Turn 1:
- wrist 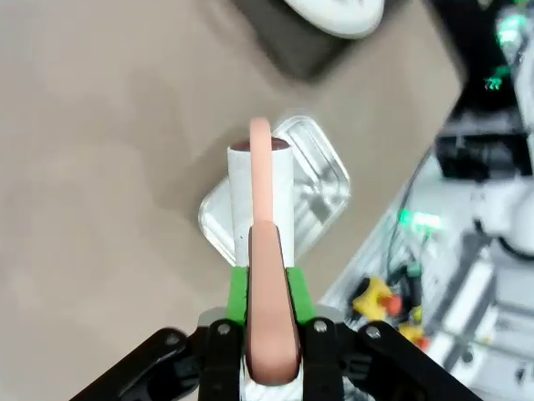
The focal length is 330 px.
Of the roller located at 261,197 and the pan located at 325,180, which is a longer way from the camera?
The pan.
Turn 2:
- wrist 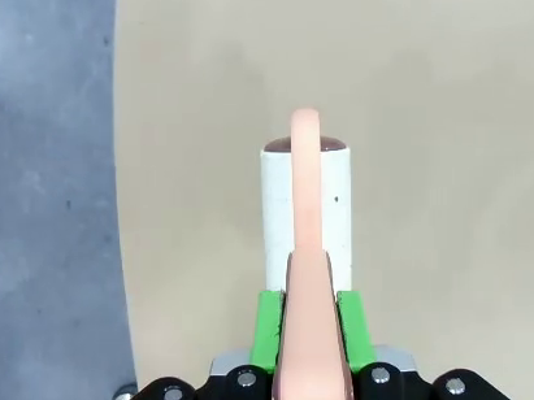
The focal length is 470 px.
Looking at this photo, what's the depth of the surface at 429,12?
0.408 m.
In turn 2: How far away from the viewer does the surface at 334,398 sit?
0.104 m.
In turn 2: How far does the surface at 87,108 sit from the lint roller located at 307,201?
1.129 m.
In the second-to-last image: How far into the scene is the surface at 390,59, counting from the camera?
0.535 m.
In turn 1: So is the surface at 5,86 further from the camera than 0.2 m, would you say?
Yes.
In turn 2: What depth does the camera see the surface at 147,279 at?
0.355 m.
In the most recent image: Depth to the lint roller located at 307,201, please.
0.169 m.
